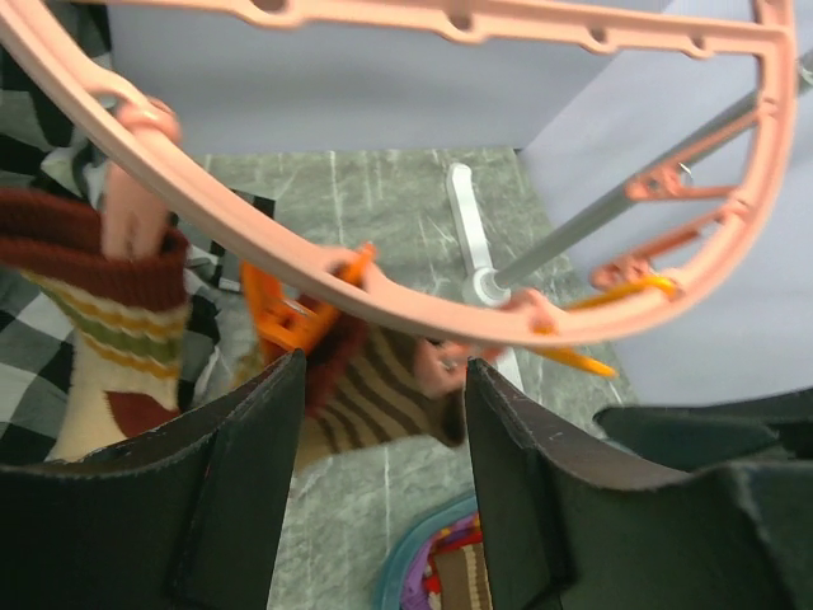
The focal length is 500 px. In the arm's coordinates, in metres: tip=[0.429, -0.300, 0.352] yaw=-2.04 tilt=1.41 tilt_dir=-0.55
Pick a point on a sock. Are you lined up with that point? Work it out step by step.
Sock: at (365, 400)
Where the gripper would land if lowered straight down: (385, 367)
Gap right in the picture ≈ 0.006 m (measured in the arm's xy plane; from this camera angle, the point appears left of the landing spot)
Gap up in the picture ≈ -0.001 m
Picture right, in the arm's axes = (cos(yaw), sin(yaw)) = (cos(-2.04), sin(-2.04)) = (-0.452, -0.892)
Picture up, in the arm's axes = (-sin(yaw), cos(yaw)) = (0.892, -0.452)
Move = gap right · picture right + gap up · picture up = 0.006 · (-0.452, -0.892) + (-0.001) · (0.892, -0.452) = (-0.004, -0.005) m
Target = tip + move = (0.429, -0.300) + (-0.004, -0.005) = (0.425, -0.305) m
Distance to move = √((-0.004)² + (-0.005)²) = 0.006 m
Lined up (within 0.02 m)? 0.006 < 0.02, so yes
